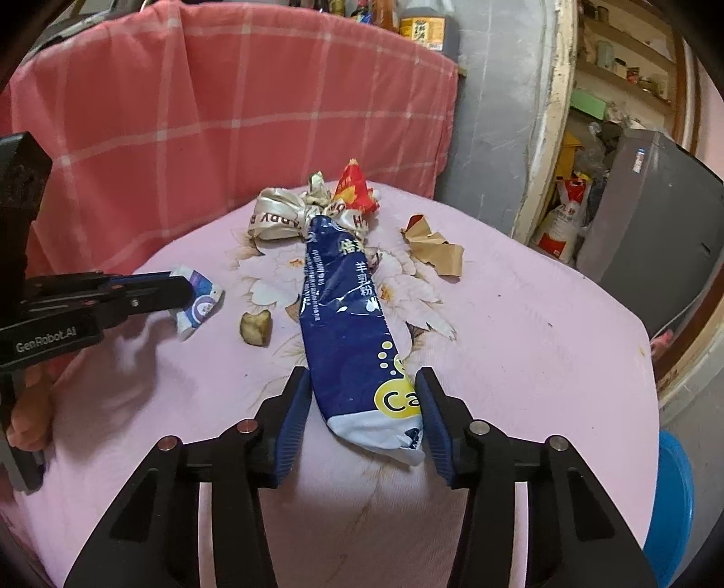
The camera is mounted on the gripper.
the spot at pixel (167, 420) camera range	10.4 centimeters
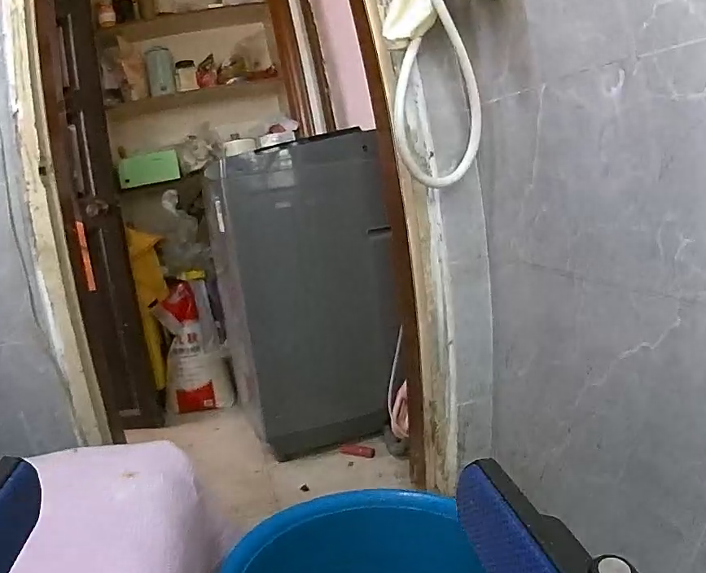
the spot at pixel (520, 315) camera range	90.9 centimeters
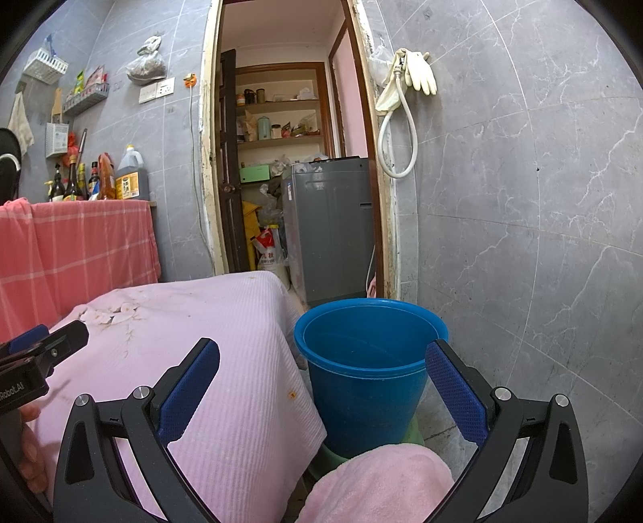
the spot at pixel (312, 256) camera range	133.3 centimeters
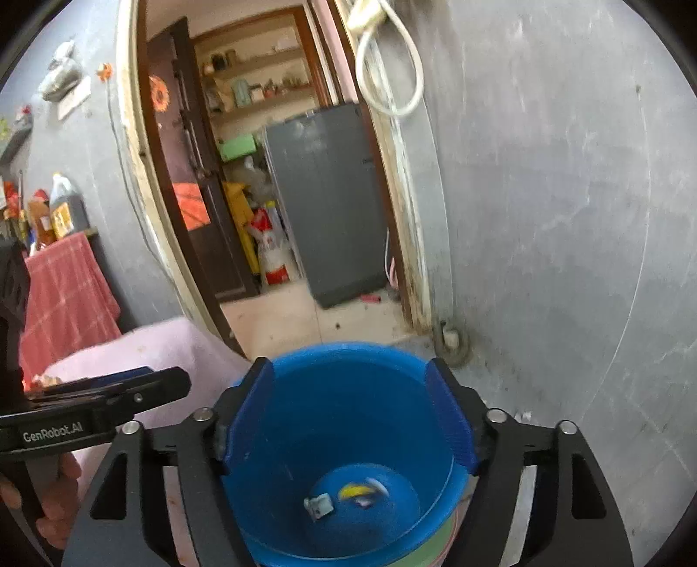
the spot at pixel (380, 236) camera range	115.1 centimeters
